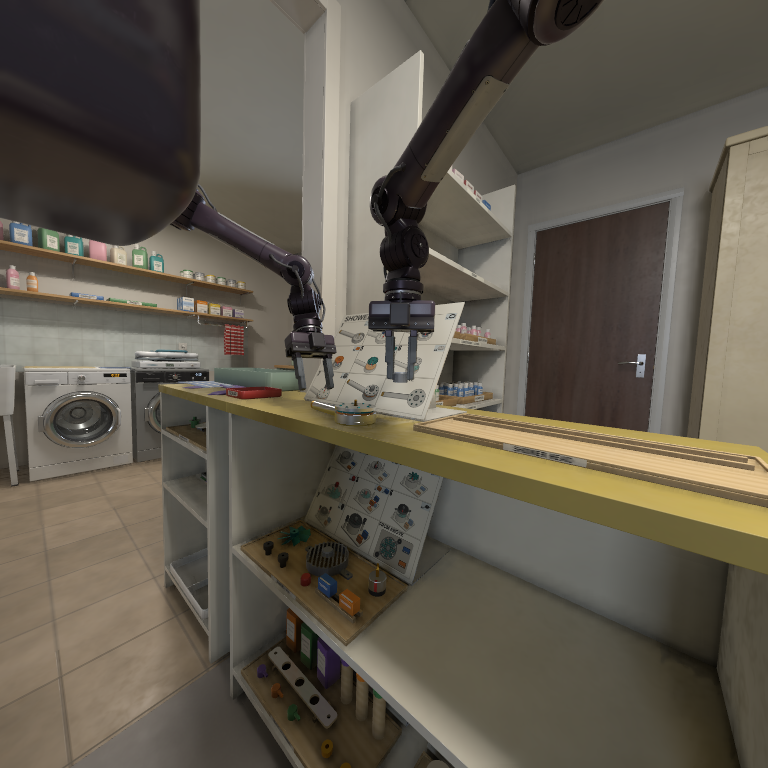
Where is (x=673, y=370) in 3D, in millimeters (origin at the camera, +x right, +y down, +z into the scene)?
(1767, -82, 1869)

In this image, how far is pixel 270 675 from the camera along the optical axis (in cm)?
84.4

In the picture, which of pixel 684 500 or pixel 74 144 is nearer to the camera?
pixel 74 144

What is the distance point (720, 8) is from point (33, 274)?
4.435 metres

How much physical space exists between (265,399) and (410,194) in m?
0.665

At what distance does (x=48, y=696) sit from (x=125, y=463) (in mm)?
2239

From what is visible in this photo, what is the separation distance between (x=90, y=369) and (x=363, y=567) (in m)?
2.928

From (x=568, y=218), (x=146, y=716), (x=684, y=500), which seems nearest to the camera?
(x=684, y=500)

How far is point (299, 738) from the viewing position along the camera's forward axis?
2.316 ft

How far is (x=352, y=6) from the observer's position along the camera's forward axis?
3.515 feet

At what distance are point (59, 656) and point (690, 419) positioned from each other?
3.000 metres

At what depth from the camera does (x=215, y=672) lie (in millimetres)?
952

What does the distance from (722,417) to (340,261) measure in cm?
187.0

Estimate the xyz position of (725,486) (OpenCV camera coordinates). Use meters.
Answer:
(0.325, 0.098, 0.292)

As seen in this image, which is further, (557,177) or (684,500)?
(557,177)

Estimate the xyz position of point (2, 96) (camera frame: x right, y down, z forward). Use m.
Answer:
(-0.187, -0.141, 0.150)

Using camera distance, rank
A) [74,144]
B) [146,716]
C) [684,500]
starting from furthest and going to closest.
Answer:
1. [146,716]
2. [684,500]
3. [74,144]

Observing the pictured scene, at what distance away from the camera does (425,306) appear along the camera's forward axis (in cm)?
50.2

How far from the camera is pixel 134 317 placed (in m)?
3.110

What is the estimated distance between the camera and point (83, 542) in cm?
158.3

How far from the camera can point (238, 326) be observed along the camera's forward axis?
3.704 metres

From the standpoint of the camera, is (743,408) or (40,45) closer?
(40,45)

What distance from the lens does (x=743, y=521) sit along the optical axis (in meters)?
0.248
